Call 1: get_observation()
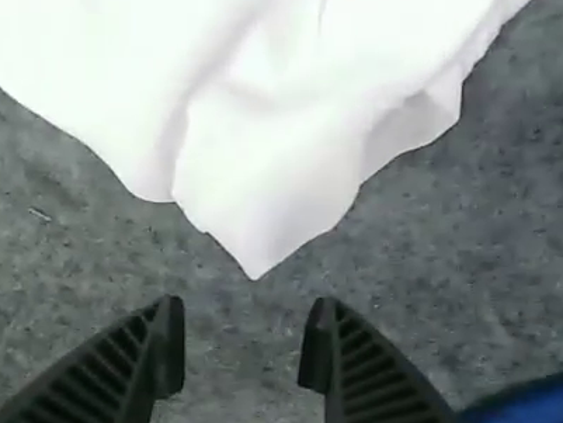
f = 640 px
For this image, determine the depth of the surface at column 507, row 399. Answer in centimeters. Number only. 22.3
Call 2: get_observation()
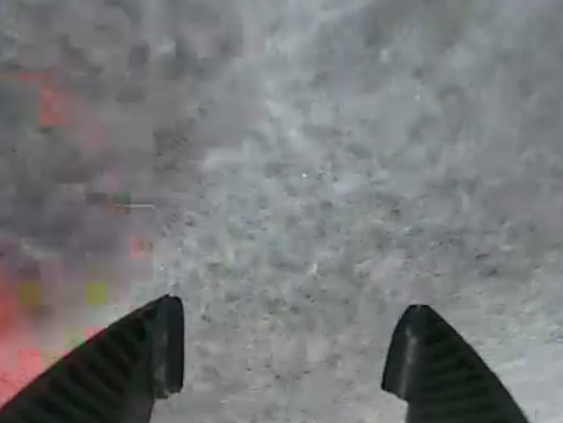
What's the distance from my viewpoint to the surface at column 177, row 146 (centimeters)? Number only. 16.0
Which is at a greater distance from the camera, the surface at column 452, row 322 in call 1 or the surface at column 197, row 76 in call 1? surface at column 452, row 322 in call 1
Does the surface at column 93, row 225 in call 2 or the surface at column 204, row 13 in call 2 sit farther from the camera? surface at column 93, row 225 in call 2
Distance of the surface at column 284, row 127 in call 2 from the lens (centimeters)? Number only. 15.5
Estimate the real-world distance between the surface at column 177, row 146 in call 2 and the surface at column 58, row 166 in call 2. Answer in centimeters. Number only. 3.4
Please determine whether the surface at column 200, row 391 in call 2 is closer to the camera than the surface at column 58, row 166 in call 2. no
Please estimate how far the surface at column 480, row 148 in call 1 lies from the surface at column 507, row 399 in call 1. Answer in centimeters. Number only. 9.1
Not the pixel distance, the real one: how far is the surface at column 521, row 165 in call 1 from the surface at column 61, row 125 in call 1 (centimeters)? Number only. 13.1
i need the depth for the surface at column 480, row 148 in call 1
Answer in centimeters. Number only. 18.5
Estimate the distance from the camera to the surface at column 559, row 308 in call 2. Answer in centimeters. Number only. 18.8
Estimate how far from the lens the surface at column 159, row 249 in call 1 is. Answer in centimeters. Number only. 19.6
